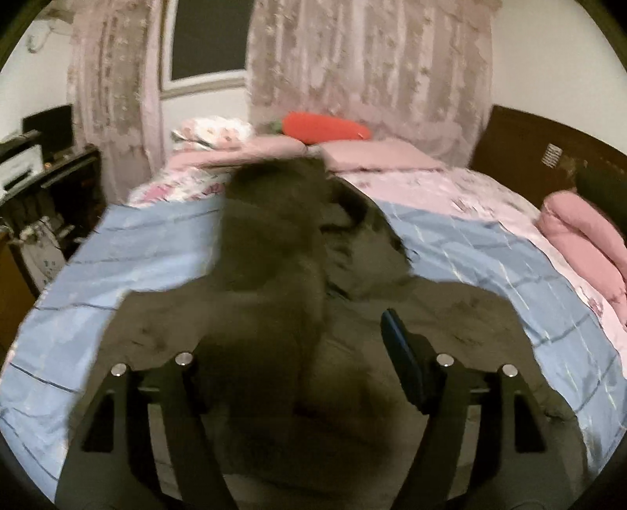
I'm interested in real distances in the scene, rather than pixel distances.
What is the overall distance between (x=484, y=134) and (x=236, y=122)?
168.6 cm

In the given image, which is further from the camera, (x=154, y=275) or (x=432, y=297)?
(x=154, y=275)

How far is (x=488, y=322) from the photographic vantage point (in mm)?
241

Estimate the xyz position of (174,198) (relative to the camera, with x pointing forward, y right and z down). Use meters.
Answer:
(0.669, -0.445, -0.161)

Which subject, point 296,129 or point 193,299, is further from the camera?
point 296,129

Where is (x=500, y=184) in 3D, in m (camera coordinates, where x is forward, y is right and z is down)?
(1.145, 1.188, -0.408)

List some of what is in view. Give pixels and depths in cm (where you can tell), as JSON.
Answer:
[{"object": "blue checked bedspread", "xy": [136, 254], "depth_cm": 41.4}, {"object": "dark desk", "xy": [47, 188]}, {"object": "large olive-brown padded jacket", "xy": [274, 314]}]

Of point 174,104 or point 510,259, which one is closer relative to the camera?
point 510,259

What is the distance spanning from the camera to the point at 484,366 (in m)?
0.189

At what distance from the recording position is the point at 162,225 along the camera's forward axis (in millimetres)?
521

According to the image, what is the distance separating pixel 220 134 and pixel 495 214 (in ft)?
3.773

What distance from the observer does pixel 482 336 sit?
224 mm

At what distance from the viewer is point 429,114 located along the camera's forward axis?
1.233 metres

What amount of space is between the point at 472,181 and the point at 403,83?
705 millimetres

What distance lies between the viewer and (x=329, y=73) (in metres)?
1.070

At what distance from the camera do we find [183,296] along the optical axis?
291 millimetres

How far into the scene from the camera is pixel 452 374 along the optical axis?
67 millimetres

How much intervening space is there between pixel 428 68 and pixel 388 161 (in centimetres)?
80.4
